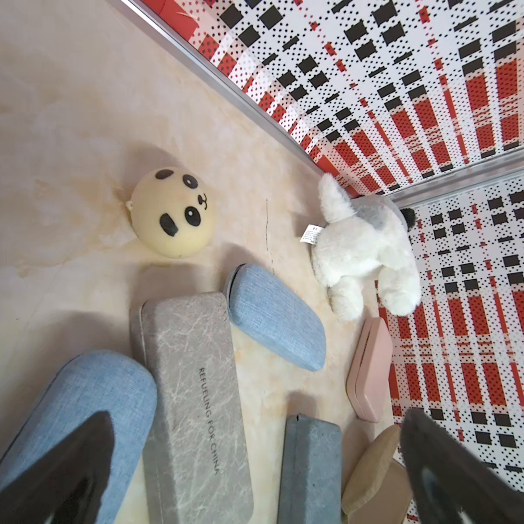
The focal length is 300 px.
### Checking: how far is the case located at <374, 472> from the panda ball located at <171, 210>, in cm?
37.5cm

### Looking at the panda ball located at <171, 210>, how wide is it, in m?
0.066m

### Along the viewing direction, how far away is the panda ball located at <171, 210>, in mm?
210mm

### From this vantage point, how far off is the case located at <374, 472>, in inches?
14.2in

